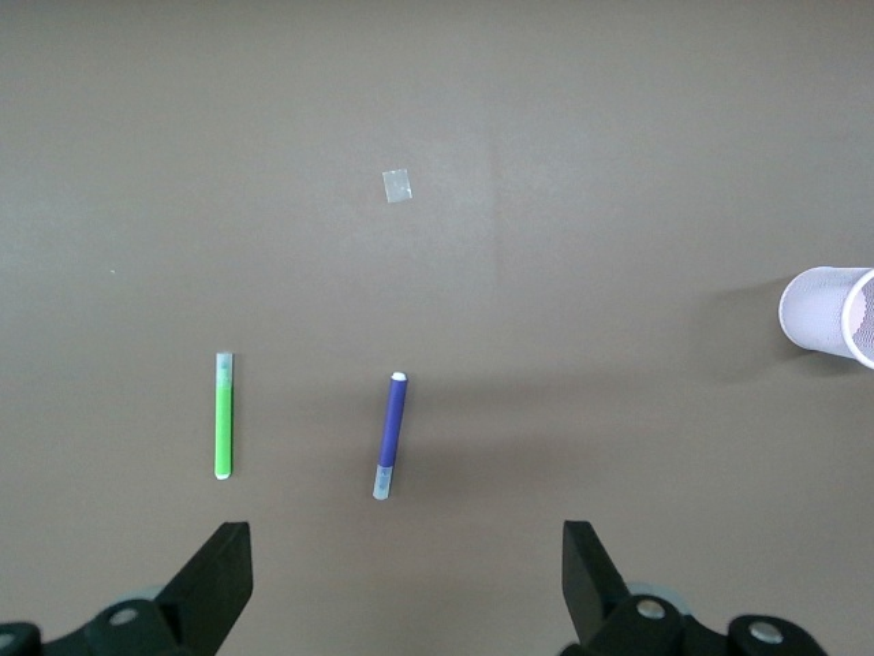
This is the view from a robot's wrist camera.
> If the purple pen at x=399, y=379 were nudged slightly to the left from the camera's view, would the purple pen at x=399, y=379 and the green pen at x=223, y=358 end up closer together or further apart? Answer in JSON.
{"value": "closer together"}
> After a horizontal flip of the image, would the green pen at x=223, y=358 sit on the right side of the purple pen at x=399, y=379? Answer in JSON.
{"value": "yes"}
